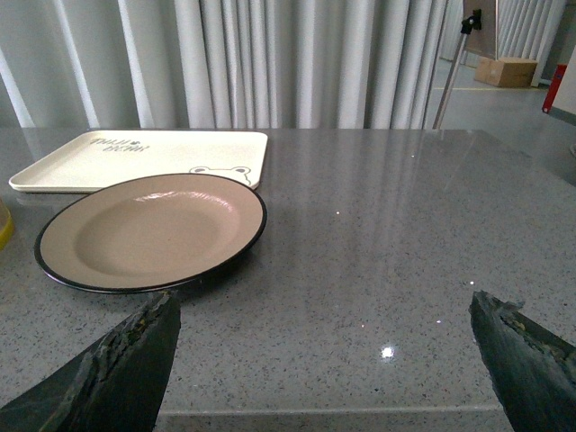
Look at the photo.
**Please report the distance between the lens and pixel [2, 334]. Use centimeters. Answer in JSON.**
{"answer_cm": 29.6}

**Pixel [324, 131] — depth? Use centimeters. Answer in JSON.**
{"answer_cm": 81.8}

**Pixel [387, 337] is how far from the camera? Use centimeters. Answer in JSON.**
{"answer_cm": 29.5}

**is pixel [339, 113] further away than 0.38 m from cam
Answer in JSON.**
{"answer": true}

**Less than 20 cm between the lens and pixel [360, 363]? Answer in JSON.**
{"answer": false}

